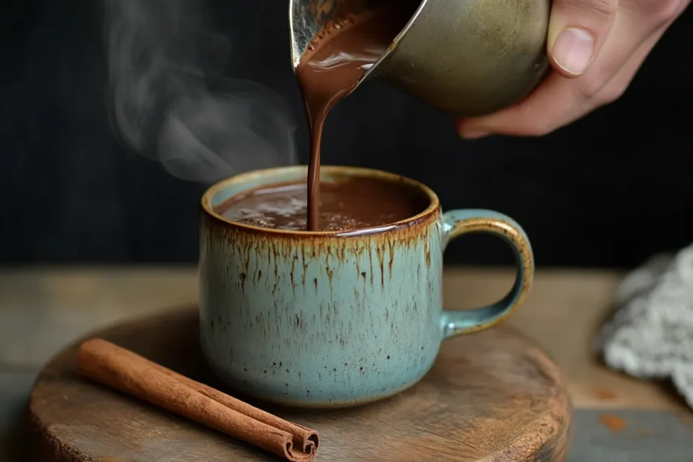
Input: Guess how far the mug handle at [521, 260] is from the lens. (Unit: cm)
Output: Depth: 48.0 centimeters.
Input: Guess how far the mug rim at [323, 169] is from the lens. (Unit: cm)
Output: Depth: 51.0 centimeters.
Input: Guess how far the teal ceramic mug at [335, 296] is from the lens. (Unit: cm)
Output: Depth: 44.0 centimeters.
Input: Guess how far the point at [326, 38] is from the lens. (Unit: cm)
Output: Depth: 47.9 centimeters.
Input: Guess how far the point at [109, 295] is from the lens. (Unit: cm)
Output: Depth: 64.4 centimeters.
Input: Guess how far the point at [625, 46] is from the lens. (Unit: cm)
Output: Depth: 51.1 centimeters.
